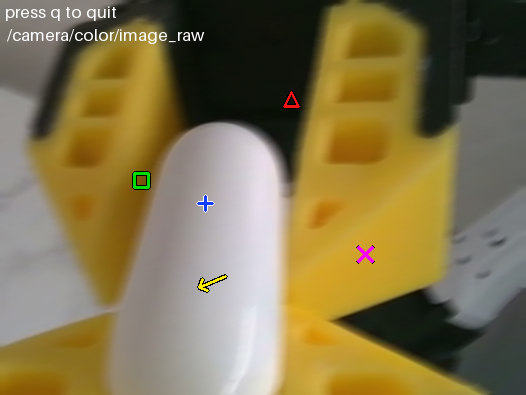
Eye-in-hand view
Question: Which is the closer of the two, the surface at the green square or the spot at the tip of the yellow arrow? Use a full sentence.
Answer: In the comparison between the surface at the green square and the spot at the tip of the yellow arrow, the closer to the camera is the spot at the tip of the yellow arrow.

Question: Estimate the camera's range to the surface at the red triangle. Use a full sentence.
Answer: Looking through the camera, the surface at the red triangle is about 0.161 m away.

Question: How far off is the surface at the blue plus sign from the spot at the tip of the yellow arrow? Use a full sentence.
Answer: The distance of the spot at the tip of the yellow arrow from the surface at the blue plus sign is about 0.014 m.

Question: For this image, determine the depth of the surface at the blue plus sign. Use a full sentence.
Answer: The surface at the blue plus sign is at a depth of 0.075 m.

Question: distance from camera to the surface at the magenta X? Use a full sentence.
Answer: Looking through the camera, the surface at the magenta X is about 0.094 m away.

